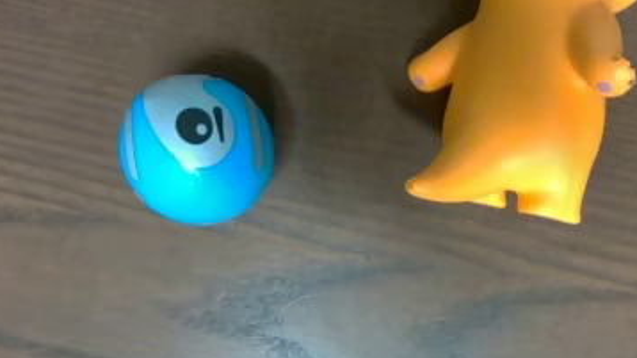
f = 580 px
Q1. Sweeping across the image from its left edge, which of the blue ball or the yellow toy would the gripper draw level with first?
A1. The blue ball.

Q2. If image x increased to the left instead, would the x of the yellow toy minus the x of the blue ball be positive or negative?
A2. Negative.

